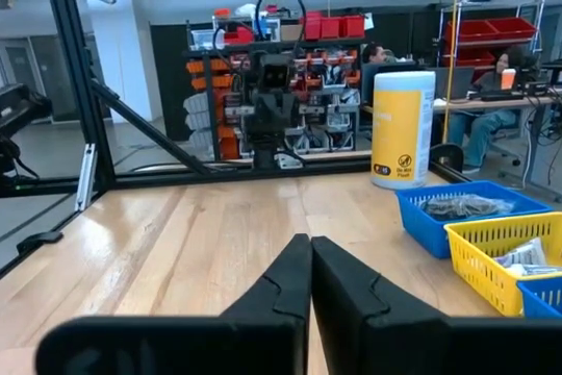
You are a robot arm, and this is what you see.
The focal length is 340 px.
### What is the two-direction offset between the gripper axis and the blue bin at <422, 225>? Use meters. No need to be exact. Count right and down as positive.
[0.18, 0.14]

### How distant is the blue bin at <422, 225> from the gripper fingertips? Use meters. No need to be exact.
0.37

